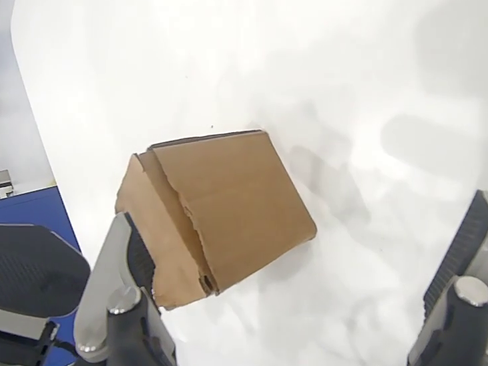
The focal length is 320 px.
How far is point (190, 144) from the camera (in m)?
0.165
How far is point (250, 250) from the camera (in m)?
0.171
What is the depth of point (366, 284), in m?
0.197
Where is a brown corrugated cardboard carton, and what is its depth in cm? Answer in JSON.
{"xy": [214, 208], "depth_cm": 16.4}
